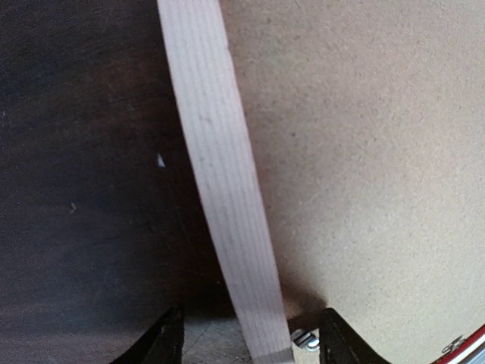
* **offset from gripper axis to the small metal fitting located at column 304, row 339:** Right: 2.4 cm; down: 1.8 cm
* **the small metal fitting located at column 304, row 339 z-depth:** 10.2 cm
